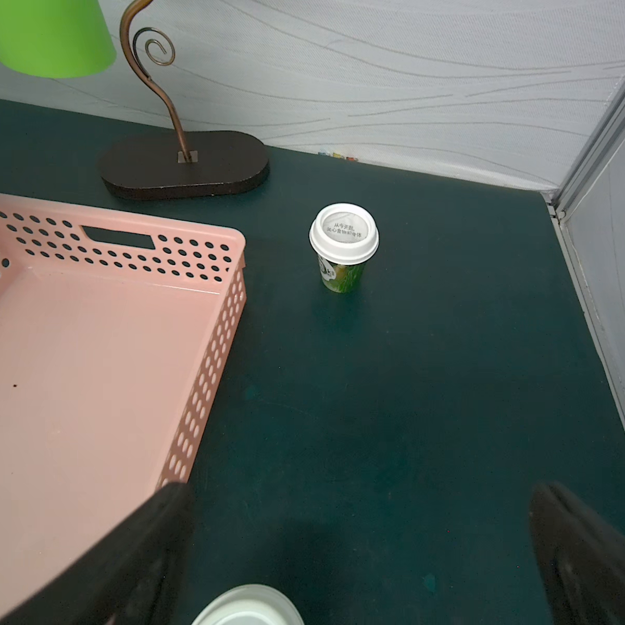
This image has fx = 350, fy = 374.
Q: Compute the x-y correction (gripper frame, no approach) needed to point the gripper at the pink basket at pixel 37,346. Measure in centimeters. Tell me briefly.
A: Move 30.6 cm left and 9.4 cm down.
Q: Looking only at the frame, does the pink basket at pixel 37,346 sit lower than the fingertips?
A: No.
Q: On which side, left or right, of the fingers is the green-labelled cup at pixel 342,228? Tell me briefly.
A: For the green-labelled cup at pixel 342,228, it's left.
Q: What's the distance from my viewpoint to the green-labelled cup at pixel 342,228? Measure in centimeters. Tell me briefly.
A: 37.9 cm or so.
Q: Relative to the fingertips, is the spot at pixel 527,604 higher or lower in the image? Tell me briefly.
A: The spot at pixel 527,604 is lower in the image.
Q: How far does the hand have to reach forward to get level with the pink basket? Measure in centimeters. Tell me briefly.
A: Roughly 21.8 cm.
